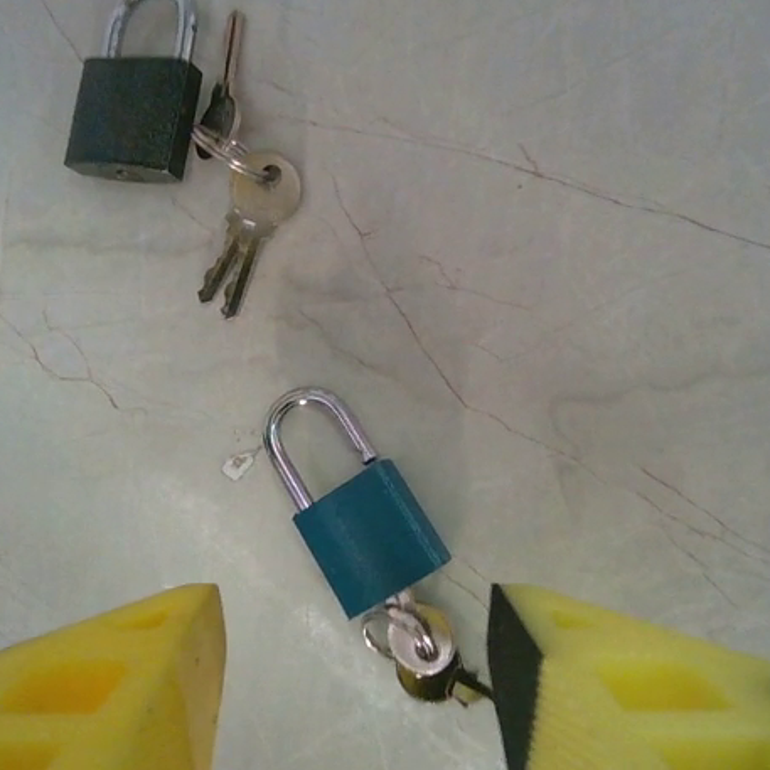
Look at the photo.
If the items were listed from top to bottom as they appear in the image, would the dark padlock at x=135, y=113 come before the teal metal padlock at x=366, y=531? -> Yes.
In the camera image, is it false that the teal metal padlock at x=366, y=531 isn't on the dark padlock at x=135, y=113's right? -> Yes.
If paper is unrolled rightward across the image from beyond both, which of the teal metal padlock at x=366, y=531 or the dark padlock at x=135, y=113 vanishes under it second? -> The teal metal padlock.
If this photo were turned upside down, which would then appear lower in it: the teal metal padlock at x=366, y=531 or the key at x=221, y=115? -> The key.
